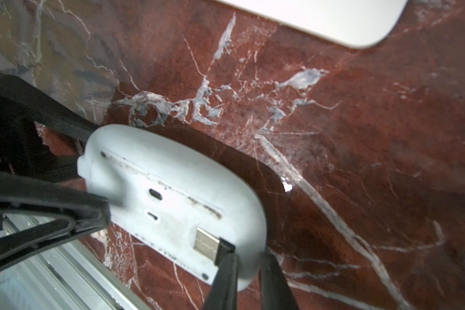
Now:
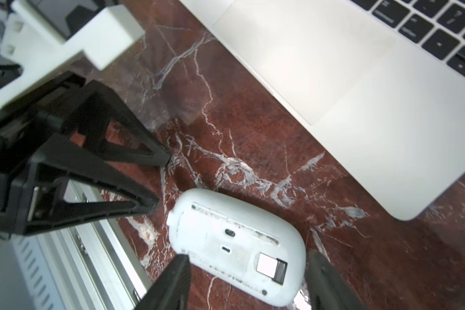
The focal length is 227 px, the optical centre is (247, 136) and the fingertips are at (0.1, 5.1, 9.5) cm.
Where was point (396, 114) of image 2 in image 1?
out of view
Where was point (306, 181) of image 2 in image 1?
[227, 72]
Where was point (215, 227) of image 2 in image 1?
[135, 184]
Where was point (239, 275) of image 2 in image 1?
[172, 250]
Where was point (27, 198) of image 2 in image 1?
out of view
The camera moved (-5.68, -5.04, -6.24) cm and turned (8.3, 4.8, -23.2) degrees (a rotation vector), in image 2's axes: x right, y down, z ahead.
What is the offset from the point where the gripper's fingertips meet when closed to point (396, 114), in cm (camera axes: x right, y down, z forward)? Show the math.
In image 1: out of view, so can't triangulate
Depth by eye ≈ 15.7 cm
Right of the camera = (x − centre x) × depth / focal length = (396 − 247) × 15.7 / 227 = 10.3 cm
Down from the camera = (y − centre y) × depth / focal length = (114 − 136) × 15.7 / 227 = -1.5 cm
Offset = (right, down, depth) − fingertips = (10.3, -1.5, 15.7) − (0.1, 5.1, 9.5) = (10.2, -6.6, 6.2) cm
If I closed now, would that point be between the fingertips? no
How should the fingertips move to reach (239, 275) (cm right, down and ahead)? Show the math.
In image 1: (172, 250)
Lens distortion: small
Corrected for the turn = (172, 250) rotated by (-8.3, -4.8, 23.2) degrees = (92, 250)
Shift in x = 92 − 239 = -147 px
Pixels from centre = 92 − 247 = -155 px
Depth = (focal length × move right − pixels from centre × move ahead) / shift = (227 × (-5.68) − (-155) × (-6.24)) / (-147) = (-1289.36 − 967.2) / (-147) = -2256.56 / (-147) = 15.4 cm
Right of the camera ≈ -0.6 cm
Down from the camera ≈ 8.8 cm
Offset = (right, down, depth) − fingertips = (-0.6, 8.8, 15.4) − (0.1, 5.1, 9.5) = (-0.7, 3.7, 5.9) cm
If I closed now, would that point be between the fingertips? no
